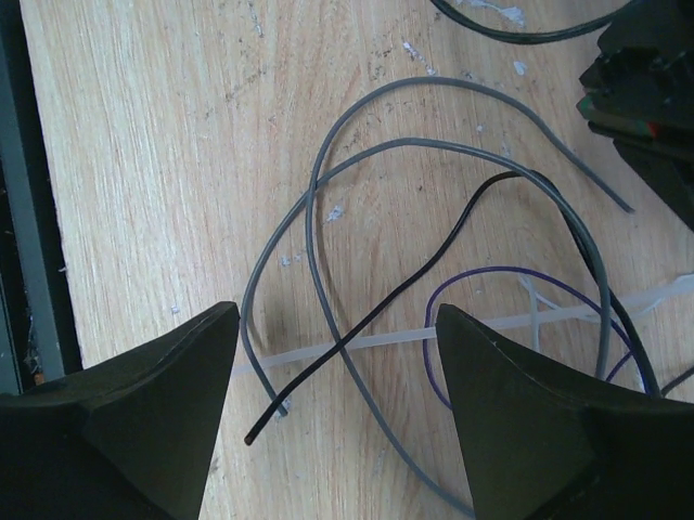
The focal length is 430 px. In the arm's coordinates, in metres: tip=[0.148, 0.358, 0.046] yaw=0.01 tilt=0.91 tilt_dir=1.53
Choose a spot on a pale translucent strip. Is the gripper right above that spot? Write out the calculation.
Pale translucent strip: pixel (372, 340)
Going straight down, the gripper lands at: (331, 307)
Error right in the picture: about 0.018 m
Error up in the picture: about -0.015 m
Picture right, in the arm's axes = (cos(yaw), sin(yaw)) = (cos(0.01), sin(0.01)) = (1.000, 0.010)
Picture up, in the arm's axes = (-sin(yaw), cos(yaw)) = (-0.010, 1.000)
Move = error right * picture right + error up * picture up = 0.018 * (1.000, 0.010) + (-0.015) * (-0.010, 1.000) = (0.018, -0.015) m
Goal = tip + move = (0.148, 0.358) + (0.018, -0.015) = (0.166, 0.343) m
Length of the move = sqrt(0.018^2 + (-0.015)^2) = 0.023 m
Lined up (within 0.02 m)? 0.023 >= 0.02, so no
